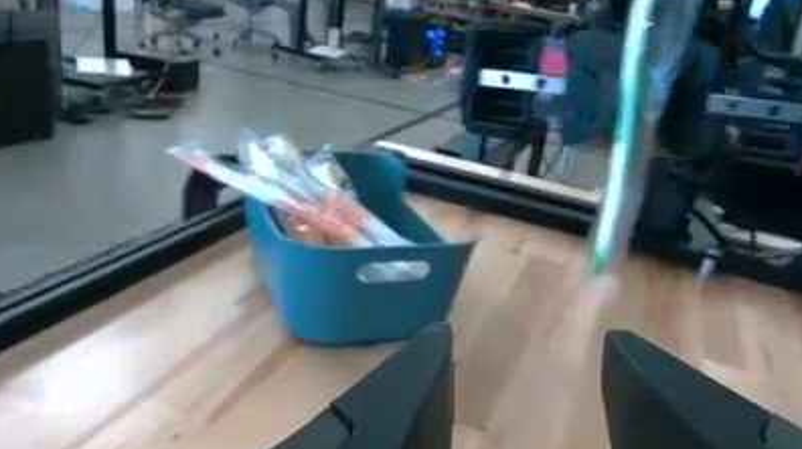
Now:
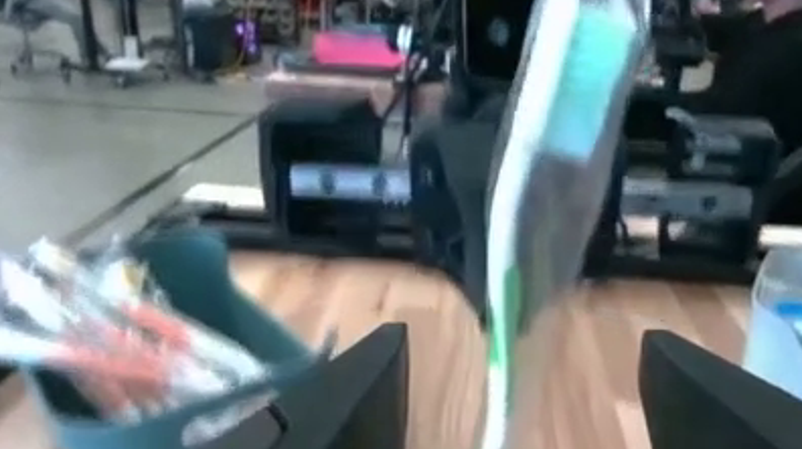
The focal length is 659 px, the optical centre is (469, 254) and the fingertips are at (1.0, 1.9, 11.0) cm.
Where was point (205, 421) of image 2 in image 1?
[379, 263]
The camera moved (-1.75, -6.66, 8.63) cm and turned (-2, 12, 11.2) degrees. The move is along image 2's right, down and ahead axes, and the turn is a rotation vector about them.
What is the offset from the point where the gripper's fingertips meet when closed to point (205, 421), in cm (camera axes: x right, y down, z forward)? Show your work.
Same point in image 1: (379, 263)
Lens distortion: small
With the camera's turn undone = (379, 263) rotated by (2, -12, -11.2) degrees = (234, 272)
Shift in y = 272 - 421 = -149 px
Pixels from centre = 272 - 254 = 18 px
Depth = (focal length × move down - pixels from centre × move ahead) / shift = (659 × (-6.66) - 18 × 8.63) / (-149) = (-4388.94 - 155.34) / (-149) = -4544.28 / (-149) = 30.5 cm
Right of the camera = (x - centre x) × depth / focal length = (205 - 469) × 30.5 / 659 = -12.2 cm
Down from the camera = (y - centre y) × depth / focal length = (421 - 254) × 30.5 / 659 = 7.7 cm
Offset = (right, down, depth) - fingertips = (-12.2, 7.7, 30.5) - (1.0, 1.9, 11.0) = (-13.2, 5.8, 19.5) cm
Would closing now pinch that exact spot? no
